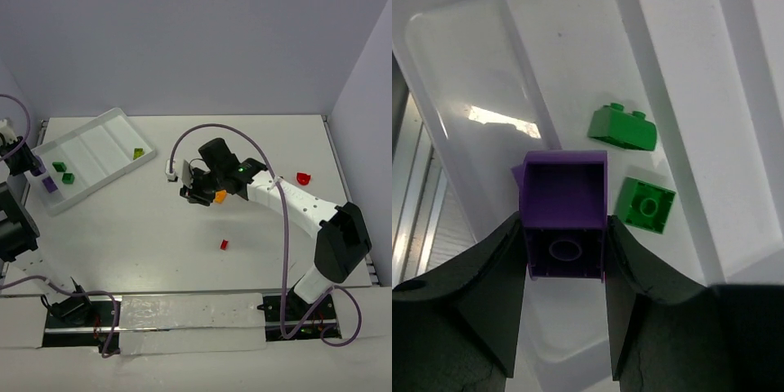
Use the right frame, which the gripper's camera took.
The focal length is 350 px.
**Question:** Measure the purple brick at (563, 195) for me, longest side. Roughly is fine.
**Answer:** around 5 cm

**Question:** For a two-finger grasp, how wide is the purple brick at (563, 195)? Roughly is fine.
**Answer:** around 3 cm

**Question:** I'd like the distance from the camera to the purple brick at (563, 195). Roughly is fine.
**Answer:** around 14 cm

